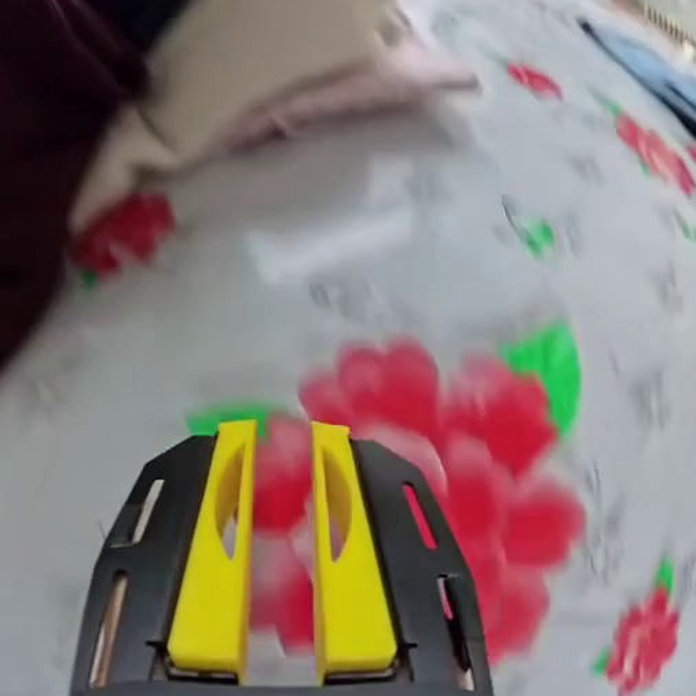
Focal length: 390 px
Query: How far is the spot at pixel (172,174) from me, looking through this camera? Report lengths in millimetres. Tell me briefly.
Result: Roughly 250 millimetres.
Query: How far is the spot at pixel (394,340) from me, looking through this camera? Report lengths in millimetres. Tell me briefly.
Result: Roughly 213 millimetres.
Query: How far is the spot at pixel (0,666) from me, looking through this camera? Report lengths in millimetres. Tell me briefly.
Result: Roughly 112 millimetres.
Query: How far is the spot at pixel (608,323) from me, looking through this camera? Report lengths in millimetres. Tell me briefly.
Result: Roughly 241 millimetres.
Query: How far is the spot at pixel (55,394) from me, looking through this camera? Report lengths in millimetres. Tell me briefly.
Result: Roughly 187 millimetres.
